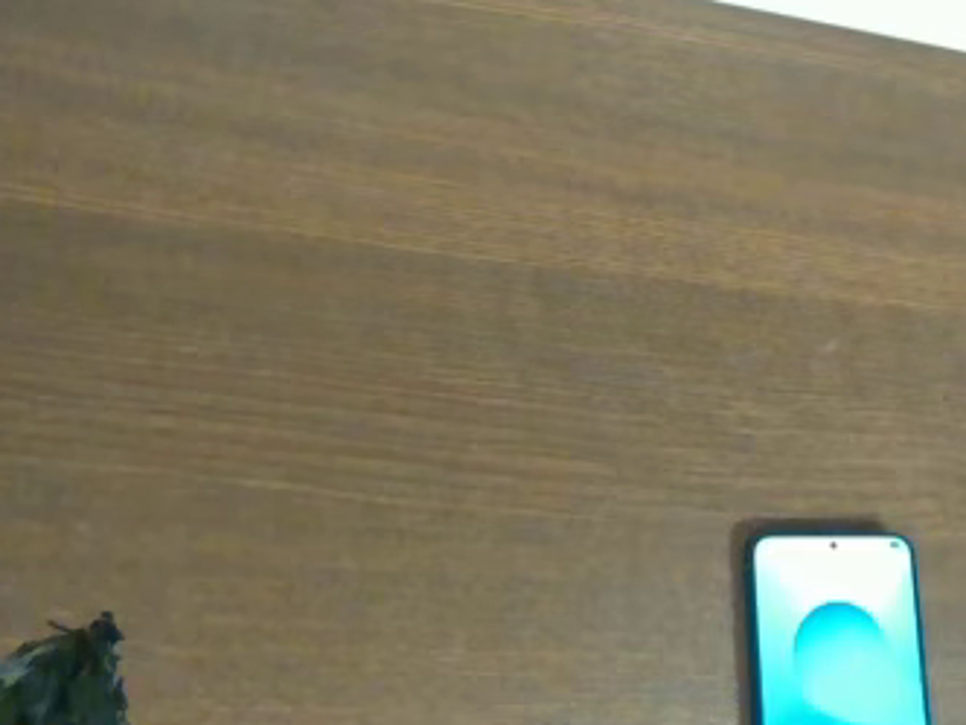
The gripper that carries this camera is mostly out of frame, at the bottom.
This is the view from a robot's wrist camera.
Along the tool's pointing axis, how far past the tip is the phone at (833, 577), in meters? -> About 0.242 meters.
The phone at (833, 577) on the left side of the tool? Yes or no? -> No.
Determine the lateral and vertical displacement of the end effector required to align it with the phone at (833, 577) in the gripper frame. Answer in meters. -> Right 0.108 meters and down 0.180 meters.
